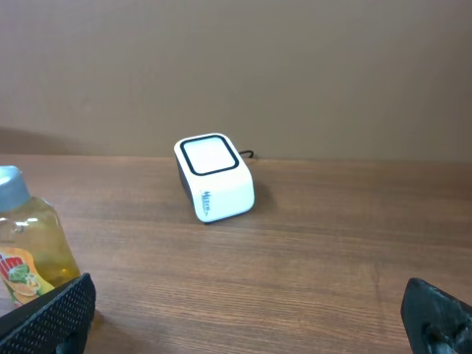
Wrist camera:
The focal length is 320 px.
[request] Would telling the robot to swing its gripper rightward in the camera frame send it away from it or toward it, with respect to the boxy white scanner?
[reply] away from it
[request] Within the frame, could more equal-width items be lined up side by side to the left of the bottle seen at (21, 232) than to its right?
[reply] no
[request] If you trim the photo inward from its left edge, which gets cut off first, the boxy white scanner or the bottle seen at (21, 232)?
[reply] the bottle
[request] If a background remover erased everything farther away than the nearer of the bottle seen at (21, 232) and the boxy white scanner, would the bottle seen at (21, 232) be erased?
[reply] no
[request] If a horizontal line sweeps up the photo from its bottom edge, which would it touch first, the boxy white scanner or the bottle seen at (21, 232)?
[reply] the bottle
